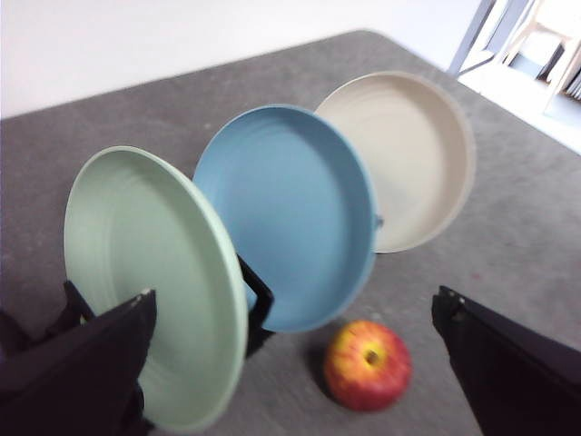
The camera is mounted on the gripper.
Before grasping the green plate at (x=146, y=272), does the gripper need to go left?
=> Yes
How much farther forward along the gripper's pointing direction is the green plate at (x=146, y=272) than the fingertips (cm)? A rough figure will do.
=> Looks like 17 cm.
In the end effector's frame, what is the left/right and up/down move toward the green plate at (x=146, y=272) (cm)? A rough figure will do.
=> The gripper should go 12 cm left and 8 cm down.
